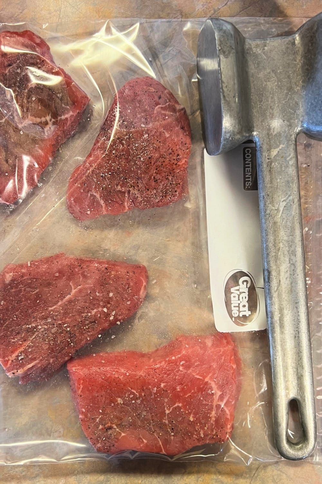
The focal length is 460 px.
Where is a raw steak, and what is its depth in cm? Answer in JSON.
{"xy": [158, 395], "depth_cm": 27.6}
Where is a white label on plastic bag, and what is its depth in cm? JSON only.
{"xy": [234, 241], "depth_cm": 28.5}
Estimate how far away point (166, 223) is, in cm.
29.4
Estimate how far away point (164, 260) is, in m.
0.294
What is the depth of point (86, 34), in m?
0.291
